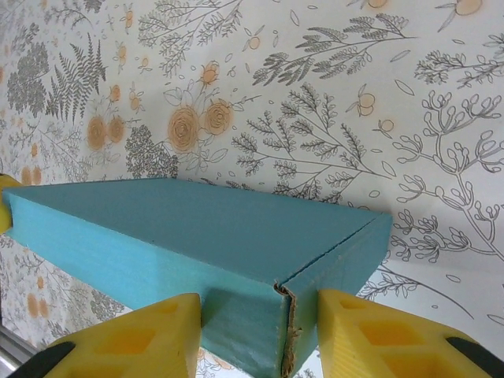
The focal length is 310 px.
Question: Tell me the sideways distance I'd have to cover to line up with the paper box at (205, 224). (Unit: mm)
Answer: 22 mm left

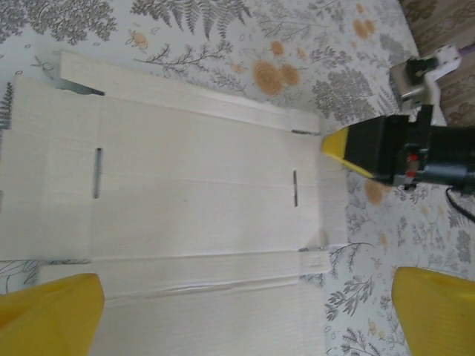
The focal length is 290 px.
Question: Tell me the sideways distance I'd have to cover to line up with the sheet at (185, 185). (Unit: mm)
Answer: 51 mm left

